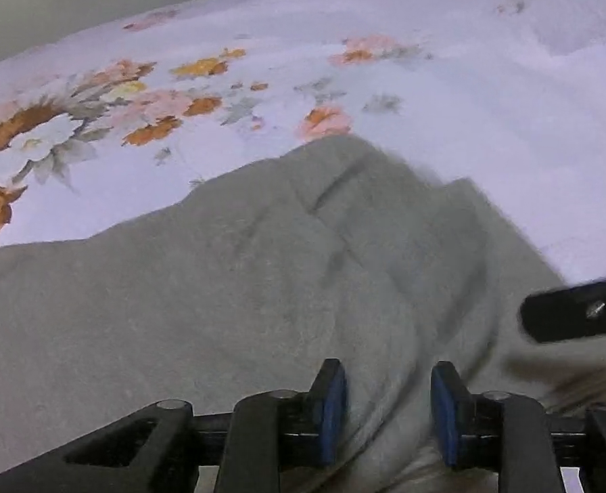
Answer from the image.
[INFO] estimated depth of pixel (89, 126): 0.538 m
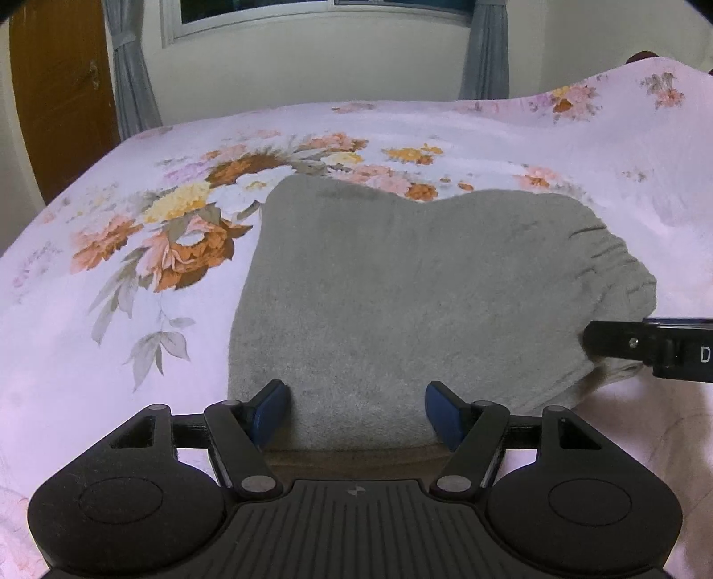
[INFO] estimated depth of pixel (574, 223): 0.230 m
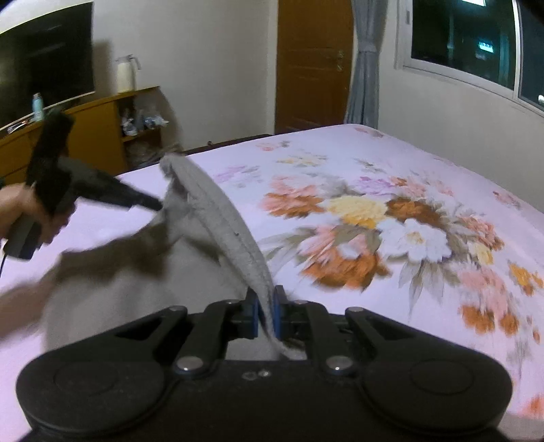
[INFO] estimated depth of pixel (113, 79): 1.394 m
